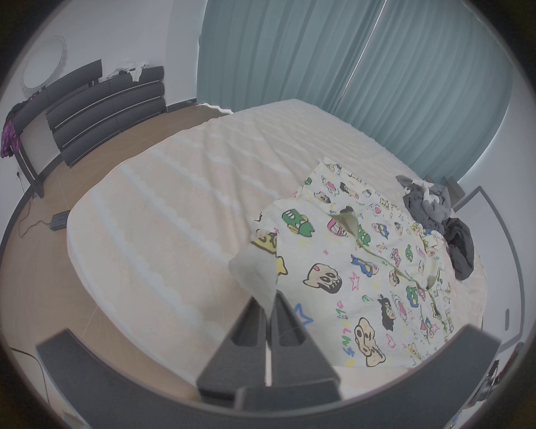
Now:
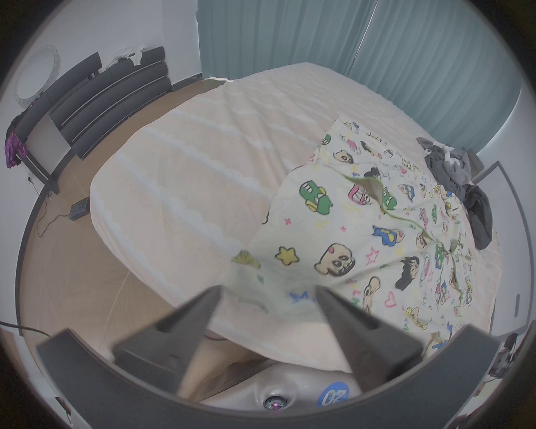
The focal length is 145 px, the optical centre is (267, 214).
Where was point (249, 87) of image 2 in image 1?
[231, 128]
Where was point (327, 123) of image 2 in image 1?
[302, 172]
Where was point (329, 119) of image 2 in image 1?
[305, 167]
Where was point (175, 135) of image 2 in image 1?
[148, 182]
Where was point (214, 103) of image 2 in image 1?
[192, 146]
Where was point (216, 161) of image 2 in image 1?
[182, 220]
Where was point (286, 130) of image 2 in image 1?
[257, 184]
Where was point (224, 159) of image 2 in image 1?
[190, 218]
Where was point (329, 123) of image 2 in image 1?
[306, 171]
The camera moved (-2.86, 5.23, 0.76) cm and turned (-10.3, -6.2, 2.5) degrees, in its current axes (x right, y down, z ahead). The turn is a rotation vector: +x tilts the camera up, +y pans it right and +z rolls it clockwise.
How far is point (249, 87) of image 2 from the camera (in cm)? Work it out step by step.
Match in image 1: (231, 128)
Lens distortion: too large to triangulate
Estimated depth: about 33.9 cm
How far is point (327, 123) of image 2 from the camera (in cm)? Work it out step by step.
Match in image 1: (302, 172)
Lens distortion: too large to triangulate
Estimated depth: about 28.7 cm
